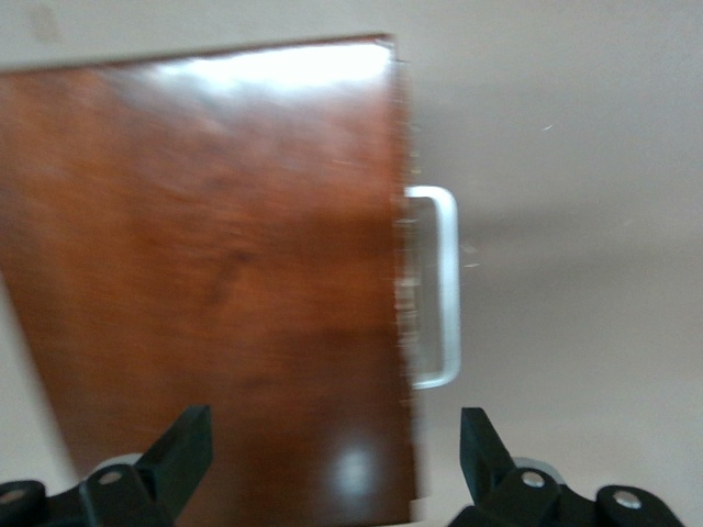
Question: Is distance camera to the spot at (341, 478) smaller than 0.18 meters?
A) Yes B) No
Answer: B

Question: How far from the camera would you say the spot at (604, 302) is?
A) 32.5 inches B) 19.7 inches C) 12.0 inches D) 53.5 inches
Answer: B

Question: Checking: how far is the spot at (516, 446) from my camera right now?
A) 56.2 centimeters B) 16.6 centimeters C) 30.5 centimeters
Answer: A

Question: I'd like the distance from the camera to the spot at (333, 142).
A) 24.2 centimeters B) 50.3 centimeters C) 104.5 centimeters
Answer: A

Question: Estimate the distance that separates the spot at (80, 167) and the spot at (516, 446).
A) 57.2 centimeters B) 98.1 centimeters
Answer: A

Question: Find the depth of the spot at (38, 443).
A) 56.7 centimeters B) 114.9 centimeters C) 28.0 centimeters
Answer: A

